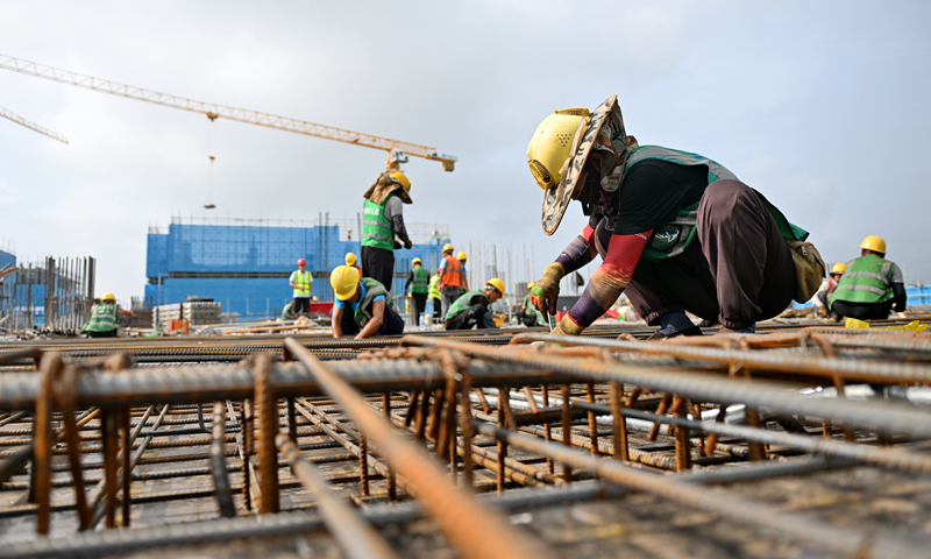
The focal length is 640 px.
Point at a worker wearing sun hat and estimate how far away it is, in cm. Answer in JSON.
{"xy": [658, 228], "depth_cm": 195.3}
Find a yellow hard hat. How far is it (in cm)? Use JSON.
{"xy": [555, 144], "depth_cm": 194.5}
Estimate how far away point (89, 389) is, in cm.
82.1
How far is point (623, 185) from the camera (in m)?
1.918
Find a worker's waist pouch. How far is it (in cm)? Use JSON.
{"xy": [805, 269], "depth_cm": 187.3}
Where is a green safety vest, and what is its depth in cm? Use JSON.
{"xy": [688, 216], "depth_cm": 193.8}
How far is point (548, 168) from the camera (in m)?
1.966
